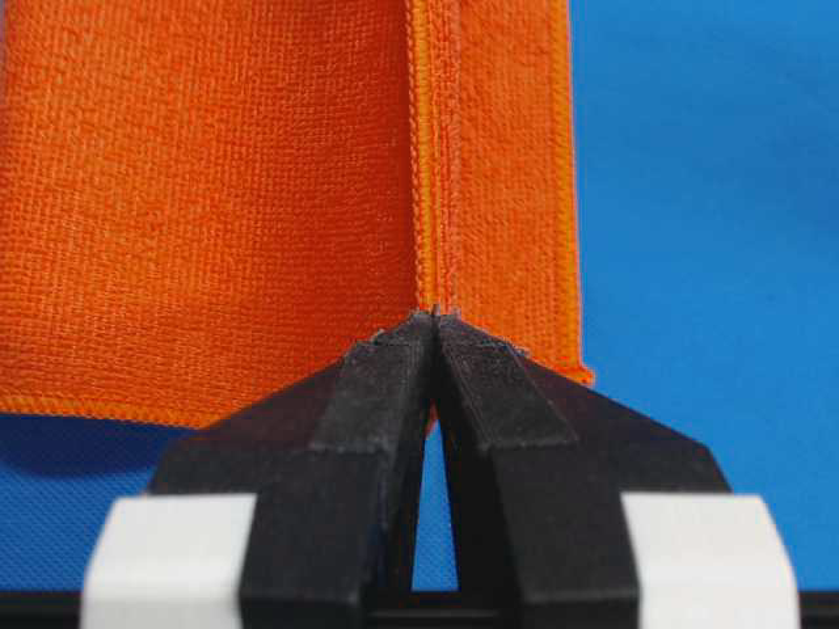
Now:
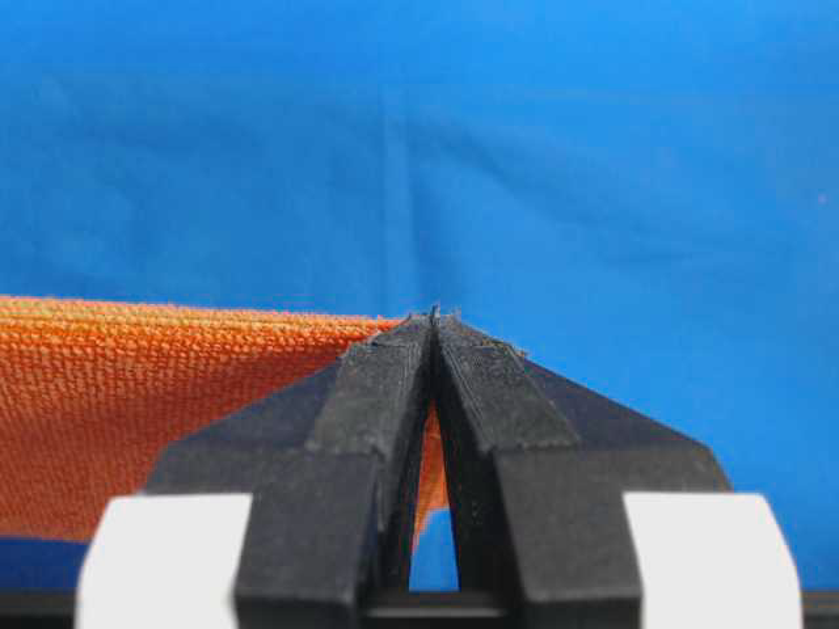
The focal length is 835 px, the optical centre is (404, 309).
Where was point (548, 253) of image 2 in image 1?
out of view
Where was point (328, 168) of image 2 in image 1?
out of view
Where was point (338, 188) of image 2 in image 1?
out of view
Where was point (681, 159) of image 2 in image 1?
out of view
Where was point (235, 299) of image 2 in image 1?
out of view
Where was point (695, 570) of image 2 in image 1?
on the gripper
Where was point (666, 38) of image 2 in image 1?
out of view
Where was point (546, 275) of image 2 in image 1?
out of view
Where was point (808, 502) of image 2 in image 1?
out of view
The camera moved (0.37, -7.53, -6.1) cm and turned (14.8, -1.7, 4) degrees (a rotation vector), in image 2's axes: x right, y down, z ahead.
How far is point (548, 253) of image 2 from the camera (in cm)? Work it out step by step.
Match in image 1: out of view, so can't triangulate
Depth by eye ≈ 35.2 cm
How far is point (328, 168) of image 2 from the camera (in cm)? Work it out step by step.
Match in image 1: out of view, so can't triangulate
Depth by eye ≈ 35.8 cm
